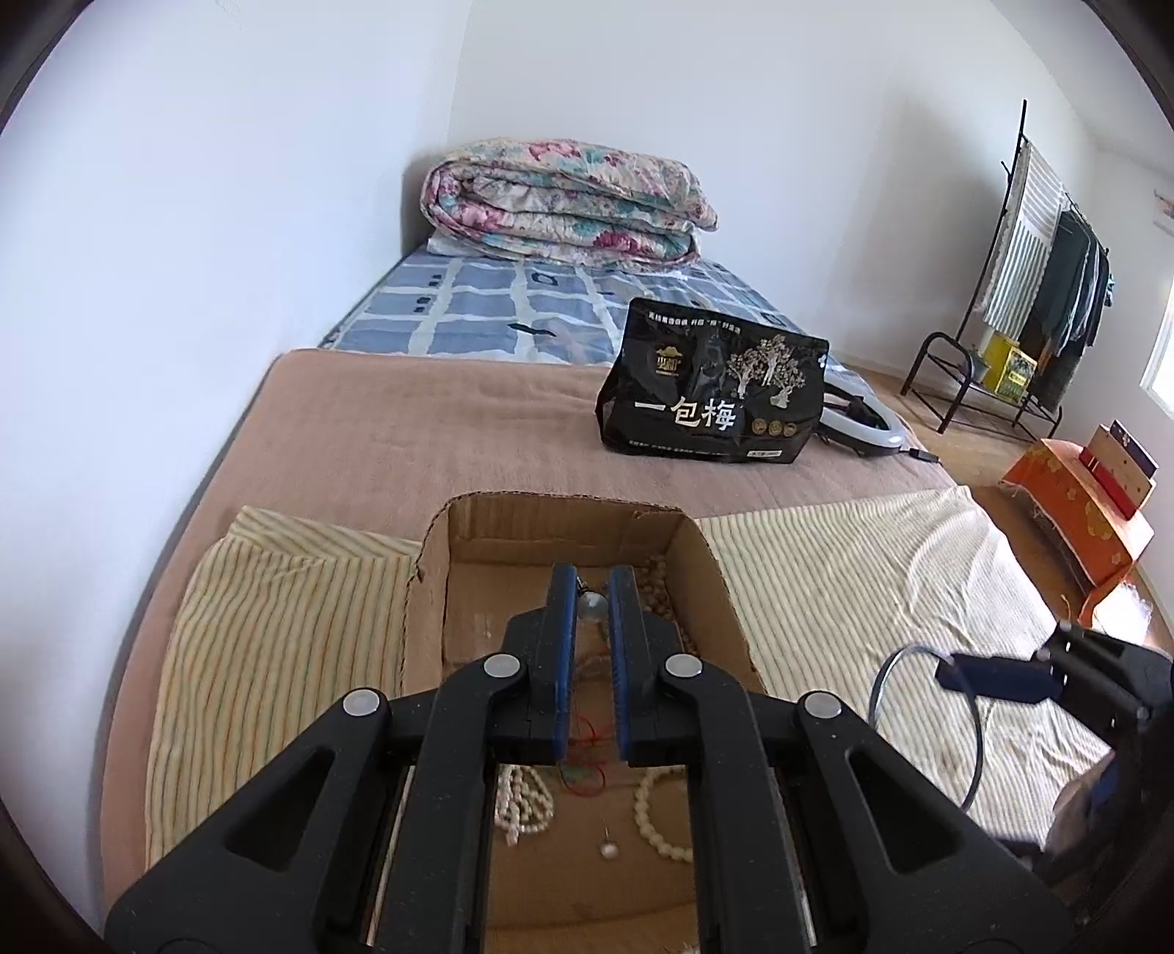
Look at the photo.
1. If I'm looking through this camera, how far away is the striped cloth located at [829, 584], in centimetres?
It's 34.9 cm away.
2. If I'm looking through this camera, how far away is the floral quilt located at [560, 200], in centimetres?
It's 96.0 cm away.
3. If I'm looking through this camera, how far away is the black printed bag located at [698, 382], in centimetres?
It's 42.4 cm away.
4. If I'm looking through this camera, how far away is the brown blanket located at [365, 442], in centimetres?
It's 38.6 cm away.
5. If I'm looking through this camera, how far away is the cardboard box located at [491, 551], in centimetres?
It's 29.9 cm away.
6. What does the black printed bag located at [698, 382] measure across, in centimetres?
Maybe 14.6 cm.
